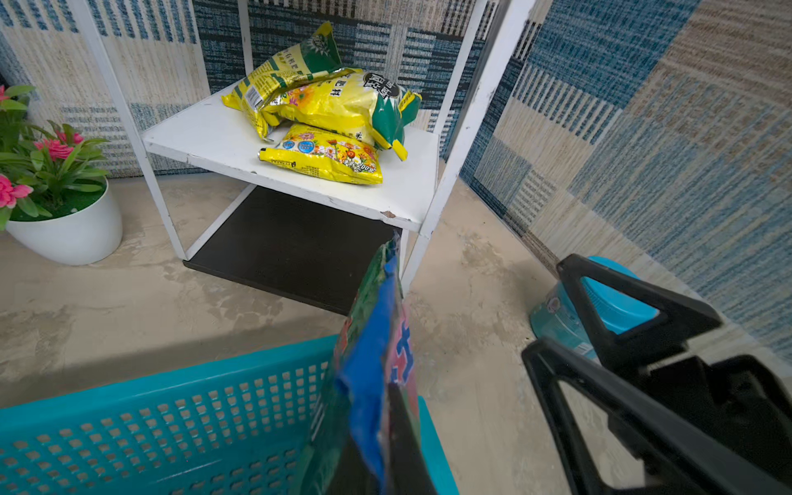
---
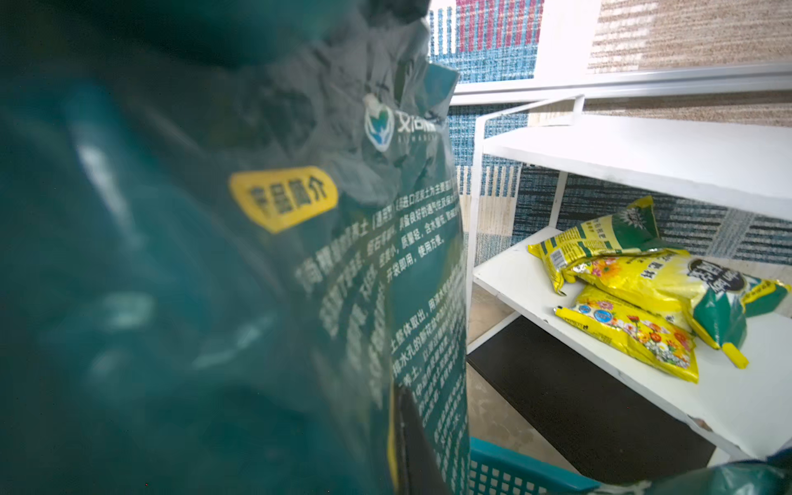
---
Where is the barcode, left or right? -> right
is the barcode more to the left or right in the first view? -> left
